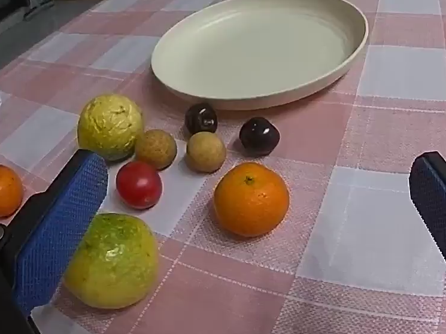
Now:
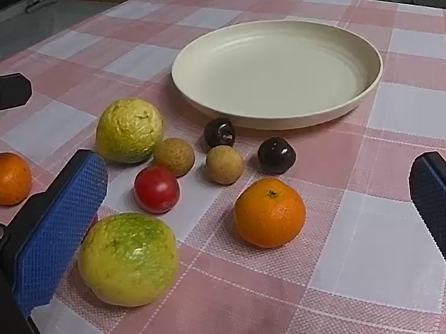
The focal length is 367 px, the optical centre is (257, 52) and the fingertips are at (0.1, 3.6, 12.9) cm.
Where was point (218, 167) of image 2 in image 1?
[198, 155]
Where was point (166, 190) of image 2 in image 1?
[146, 184]
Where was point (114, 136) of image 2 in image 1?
[92, 135]
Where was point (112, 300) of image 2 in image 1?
[94, 303]
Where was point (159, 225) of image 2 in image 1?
[133, 224]
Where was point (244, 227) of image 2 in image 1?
[224, 216]
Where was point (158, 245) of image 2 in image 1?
[132, 245]
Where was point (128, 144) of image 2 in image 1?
[107, 141]
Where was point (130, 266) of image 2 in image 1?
[104, 267]
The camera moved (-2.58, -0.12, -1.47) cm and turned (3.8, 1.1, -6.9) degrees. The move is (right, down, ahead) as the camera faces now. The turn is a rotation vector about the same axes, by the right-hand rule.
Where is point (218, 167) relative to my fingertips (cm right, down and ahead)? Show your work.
Match in image 1: (198, 155)
Lens distortion: small
With the camera's turn undone = (198, 155) rotated by (-3.8, -1.1, 6.9) degrees = (176, 174)
Parallax in x = 176 − 218 = -42 px
Pixels from centre = 176 − 257 = -81 px
Depth = (focal length × move right − pixels from centre × move ahead) / parallax = (367 × (-2.58) − (-81) × (-1.47)) / (-42) = (-946.86 − 119.07) / (-42) = -1065.93 / (-42) = 25.4 cm
Right of the camera ≈ -2.8 cm
Down from the camera ≈ 8.3 cm
Offset = (right, down, depth) − fingertips = (-2.8, 8.3, 25.4) − (0.1, 3.6, 12.9) = (-2.9, 4.7, 12.5) cm
Would closing now pinch that exact spot? no
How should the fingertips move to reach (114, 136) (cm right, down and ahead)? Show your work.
Match in image 1: (92, 135)
Lens distortion: too large to triangulate
Depth by eye ≈ 25.2 cm
Right of the camera ≈ -10.6 cm
Down from the camera ≈ 6.2 cm
Offset = (right, down, depth) − fingertips = (-10.6, 6.2, 25.2) − (0.1, 3.6, 12.9) = (-10.7, 2.6, 12.3) cm
Would closing now pinch that exact spot? no
